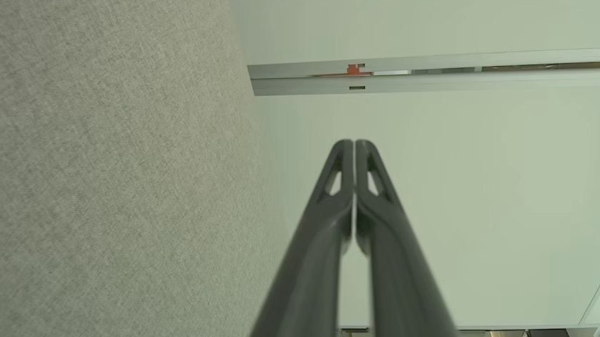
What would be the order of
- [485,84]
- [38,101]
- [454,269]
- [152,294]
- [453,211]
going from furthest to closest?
1. [454,269]
2. [453,211]
3. [485,84]
4. [152,294]
5. [38,101]

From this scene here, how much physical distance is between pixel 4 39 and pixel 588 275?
1.446 metres

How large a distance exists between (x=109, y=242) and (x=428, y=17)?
2.065 feet

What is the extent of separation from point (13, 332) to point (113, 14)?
161mm

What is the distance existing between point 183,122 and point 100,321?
136 millimetres

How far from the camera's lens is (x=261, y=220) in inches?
17.32

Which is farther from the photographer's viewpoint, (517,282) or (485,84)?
(517,282)

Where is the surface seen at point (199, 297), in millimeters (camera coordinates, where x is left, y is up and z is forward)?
(79, -102, 297)

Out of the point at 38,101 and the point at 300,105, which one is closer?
the point at 38,101

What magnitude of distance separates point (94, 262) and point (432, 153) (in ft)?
2.488

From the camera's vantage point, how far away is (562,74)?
0.663 metres

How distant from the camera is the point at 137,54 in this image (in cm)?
21.8

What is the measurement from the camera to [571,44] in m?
0.604

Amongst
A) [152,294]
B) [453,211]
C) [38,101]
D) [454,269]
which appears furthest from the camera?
[454,269]

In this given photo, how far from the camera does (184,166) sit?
27.1 cm

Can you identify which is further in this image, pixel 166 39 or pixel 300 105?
pixel 300 105

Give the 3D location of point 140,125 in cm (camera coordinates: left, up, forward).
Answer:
(9.8, 2.7, 22.4)

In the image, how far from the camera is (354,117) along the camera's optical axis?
0.775m

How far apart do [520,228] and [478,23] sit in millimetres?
640

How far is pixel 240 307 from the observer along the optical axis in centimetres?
37.4

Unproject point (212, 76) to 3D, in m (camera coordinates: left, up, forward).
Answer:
(0.078, 0.084, 0.313)

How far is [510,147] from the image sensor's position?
30.62 inches

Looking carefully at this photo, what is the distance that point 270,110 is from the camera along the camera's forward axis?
0.797 metres
